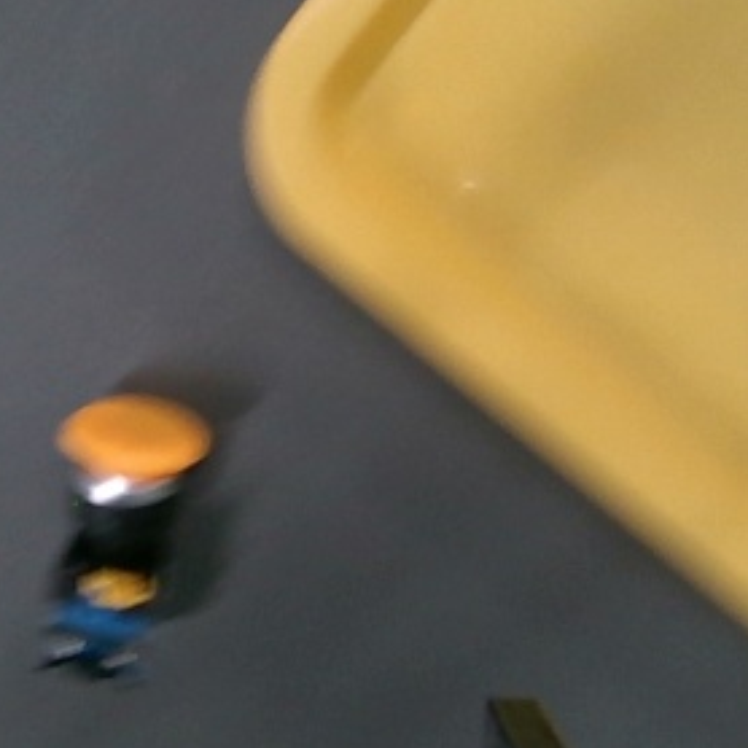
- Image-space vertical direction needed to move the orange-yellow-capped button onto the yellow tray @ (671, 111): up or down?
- Up
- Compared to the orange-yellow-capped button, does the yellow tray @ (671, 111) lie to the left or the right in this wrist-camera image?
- Right
